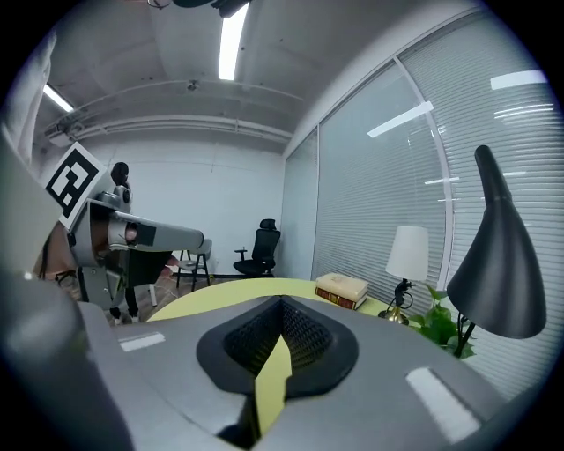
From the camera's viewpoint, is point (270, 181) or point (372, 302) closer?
point (372, 302)

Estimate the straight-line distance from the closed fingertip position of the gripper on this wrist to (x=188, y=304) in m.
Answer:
0.56

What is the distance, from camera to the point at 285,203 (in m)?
2.33

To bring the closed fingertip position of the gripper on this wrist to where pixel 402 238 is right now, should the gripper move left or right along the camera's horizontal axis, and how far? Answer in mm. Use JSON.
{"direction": "right", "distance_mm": 424}

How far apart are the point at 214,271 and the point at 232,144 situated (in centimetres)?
250.1

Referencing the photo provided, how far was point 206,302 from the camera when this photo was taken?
0.48m

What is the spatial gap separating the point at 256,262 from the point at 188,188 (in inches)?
72.10

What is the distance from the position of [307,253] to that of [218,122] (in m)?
2.47

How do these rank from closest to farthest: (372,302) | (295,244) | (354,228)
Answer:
(372,302) → (354,228) → (295,244)

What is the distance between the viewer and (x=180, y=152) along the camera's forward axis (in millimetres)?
1985

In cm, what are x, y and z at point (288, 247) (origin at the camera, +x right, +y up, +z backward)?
(11.0, -32.6, -203.2)

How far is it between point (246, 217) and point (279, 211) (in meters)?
0.66

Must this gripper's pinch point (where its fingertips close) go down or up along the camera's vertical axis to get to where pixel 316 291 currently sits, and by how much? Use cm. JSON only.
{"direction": "down", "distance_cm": 27.8}

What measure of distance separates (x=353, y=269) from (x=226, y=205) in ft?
7.29

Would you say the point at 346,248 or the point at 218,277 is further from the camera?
the point at 218,277

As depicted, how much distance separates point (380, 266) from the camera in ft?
2.23

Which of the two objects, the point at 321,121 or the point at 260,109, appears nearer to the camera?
the point at 321,121

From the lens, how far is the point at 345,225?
98.9 centimetres

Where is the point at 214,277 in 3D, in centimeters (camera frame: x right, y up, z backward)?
(-125.4, -94.1, -225.6)

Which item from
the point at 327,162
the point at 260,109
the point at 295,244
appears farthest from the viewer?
the point at 260,109

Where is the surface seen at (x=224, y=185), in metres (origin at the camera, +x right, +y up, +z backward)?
(-1.061, 0.771, -2.295)

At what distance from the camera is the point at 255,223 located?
8.118 feet

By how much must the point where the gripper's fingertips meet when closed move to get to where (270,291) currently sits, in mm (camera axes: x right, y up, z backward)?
(-53, -286, -554)

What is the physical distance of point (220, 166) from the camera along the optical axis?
7.425 ft

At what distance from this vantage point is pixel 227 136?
2.28 meters

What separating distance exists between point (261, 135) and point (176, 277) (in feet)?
9.89

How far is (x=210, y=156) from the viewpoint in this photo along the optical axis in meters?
2.19
